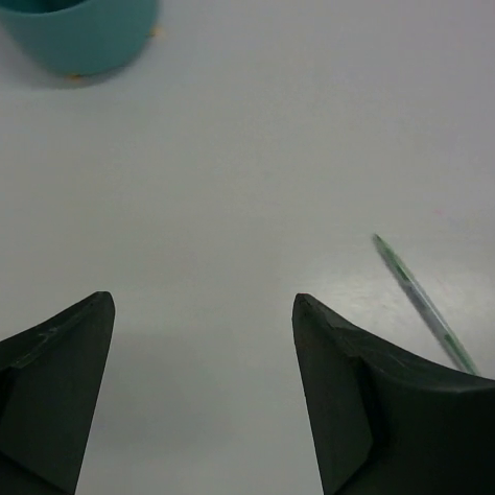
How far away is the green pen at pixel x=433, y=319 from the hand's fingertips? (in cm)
25.2
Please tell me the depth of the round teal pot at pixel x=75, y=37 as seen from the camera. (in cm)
32.5
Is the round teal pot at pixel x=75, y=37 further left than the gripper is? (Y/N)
Y
